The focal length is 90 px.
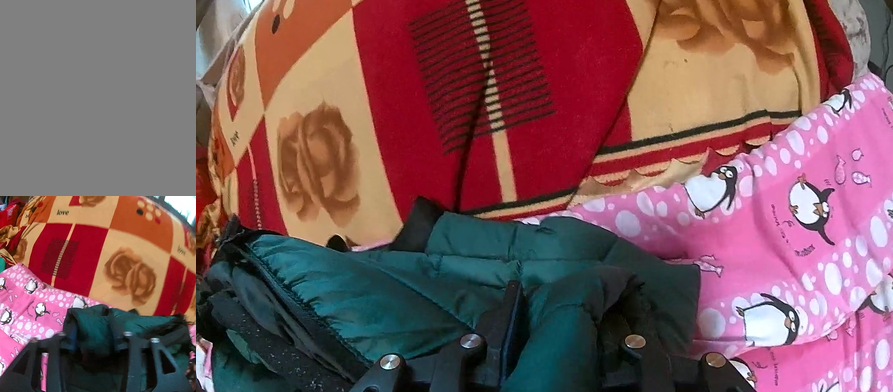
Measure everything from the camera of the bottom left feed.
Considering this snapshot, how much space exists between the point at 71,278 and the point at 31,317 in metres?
0.176

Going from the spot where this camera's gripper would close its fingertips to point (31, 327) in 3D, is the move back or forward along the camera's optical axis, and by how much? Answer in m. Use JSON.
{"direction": "forward", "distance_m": 0.039}

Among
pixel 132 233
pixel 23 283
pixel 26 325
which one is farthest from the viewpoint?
pixel 132 233

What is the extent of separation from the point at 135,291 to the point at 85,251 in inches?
8.44

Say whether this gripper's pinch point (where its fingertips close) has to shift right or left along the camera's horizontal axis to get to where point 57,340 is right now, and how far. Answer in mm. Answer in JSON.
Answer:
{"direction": "left", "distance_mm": 27}

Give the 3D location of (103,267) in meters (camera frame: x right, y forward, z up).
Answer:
(0.018, 0.289, 0.084)

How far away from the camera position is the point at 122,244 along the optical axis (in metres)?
0.270

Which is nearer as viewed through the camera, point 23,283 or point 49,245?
point 23,283

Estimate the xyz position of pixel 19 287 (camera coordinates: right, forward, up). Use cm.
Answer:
(-25.0, 21.8, 2.1)

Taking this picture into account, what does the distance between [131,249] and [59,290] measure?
10.66 inches

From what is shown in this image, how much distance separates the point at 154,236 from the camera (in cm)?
24.6

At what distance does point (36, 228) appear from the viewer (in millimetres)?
257

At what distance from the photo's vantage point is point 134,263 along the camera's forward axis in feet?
0.922

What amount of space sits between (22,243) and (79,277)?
0.311 m

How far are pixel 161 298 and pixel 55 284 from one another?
40.4 cm

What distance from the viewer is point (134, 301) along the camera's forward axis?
30.9 centimetres

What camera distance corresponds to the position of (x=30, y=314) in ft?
0.641

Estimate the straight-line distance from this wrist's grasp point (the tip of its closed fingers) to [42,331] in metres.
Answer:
0.135

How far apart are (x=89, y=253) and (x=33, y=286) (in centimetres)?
21.4

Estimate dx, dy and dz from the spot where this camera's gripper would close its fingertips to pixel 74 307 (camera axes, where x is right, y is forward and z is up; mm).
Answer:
(-62, 130, -2)

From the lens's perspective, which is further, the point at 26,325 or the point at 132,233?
the point at 132,233

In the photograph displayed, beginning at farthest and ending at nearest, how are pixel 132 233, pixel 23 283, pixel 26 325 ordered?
pixel 132 233
pixel 23 283
pixel 26 325

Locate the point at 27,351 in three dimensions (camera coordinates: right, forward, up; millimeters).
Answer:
(-56, 47, -47)

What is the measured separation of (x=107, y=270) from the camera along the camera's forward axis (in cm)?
29.0

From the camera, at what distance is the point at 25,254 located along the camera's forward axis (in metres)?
0.269

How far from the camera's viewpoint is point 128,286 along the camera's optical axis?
29.8 centimetres

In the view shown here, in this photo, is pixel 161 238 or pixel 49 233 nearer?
pixel 161 238
